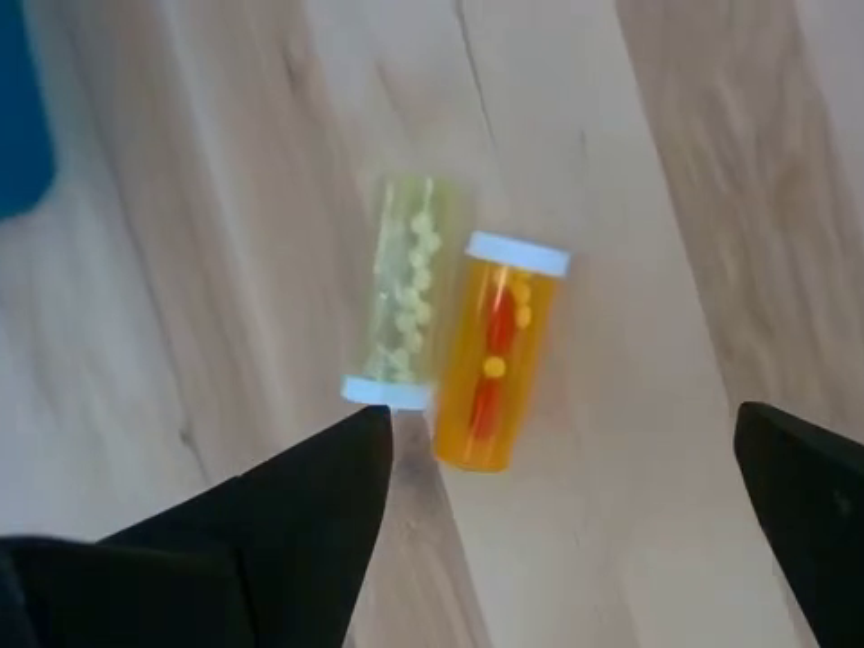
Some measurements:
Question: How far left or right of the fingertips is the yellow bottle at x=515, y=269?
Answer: 1.1 centimeters left

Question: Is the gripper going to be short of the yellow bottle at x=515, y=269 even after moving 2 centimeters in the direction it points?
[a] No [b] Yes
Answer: [b]

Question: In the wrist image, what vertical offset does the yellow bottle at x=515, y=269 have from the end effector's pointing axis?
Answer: 1.9 centimeters up

